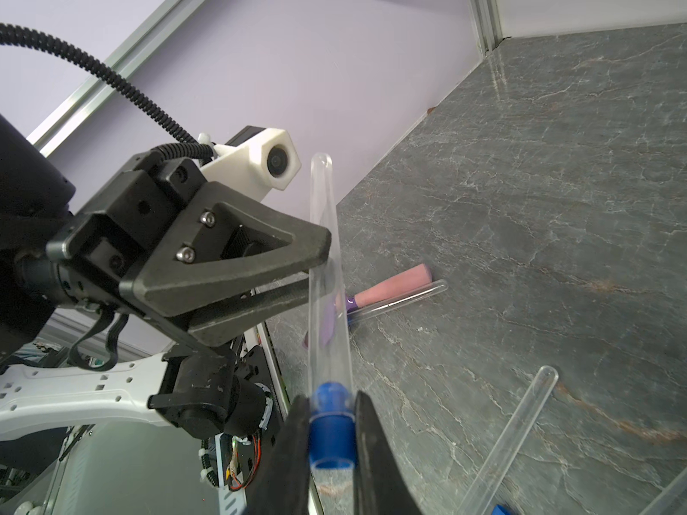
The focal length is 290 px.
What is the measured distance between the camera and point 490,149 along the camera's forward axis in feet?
1.486

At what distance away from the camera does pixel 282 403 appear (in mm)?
398

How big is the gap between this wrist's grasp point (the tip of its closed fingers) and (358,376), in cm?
28.2

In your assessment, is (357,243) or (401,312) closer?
(401,312)

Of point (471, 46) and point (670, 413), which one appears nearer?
point (670, 413)

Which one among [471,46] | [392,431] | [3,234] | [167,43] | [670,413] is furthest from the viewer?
[471,46]

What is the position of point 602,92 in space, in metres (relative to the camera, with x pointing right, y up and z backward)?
(0.345, 0.206, -0.402)

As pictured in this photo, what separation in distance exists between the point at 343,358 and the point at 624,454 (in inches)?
10.06

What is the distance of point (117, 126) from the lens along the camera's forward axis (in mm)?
418

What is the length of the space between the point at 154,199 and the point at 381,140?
1.832 feet

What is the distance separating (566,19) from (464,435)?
24.96 inches

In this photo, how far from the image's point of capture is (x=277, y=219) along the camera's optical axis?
0.138 metres

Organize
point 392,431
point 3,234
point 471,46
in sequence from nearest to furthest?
point 3,234, point 392,431, point 471,46

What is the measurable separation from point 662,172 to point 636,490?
27.8 cm

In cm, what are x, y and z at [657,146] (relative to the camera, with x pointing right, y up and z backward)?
(33.5, 11.1, -32.6)

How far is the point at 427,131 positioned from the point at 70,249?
0.578m

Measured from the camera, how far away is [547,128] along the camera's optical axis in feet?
1.368

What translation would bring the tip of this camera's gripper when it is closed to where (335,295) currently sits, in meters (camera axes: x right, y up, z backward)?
(0.002, 0.034, -0.021)

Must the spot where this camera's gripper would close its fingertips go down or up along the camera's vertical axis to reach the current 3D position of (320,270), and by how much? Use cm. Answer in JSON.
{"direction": "up", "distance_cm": 4.3}

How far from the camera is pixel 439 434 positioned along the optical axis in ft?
0.938

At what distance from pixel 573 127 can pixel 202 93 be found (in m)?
0.538

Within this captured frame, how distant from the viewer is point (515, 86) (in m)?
0.502

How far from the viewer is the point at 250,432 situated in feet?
1.220

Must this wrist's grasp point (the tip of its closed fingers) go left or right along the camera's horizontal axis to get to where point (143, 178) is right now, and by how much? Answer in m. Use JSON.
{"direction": "left", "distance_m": 0.087}

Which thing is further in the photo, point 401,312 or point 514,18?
point 514,18

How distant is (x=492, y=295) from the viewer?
332mm

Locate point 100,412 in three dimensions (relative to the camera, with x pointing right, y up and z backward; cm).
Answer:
(-25.5, -15.1, -29.1)
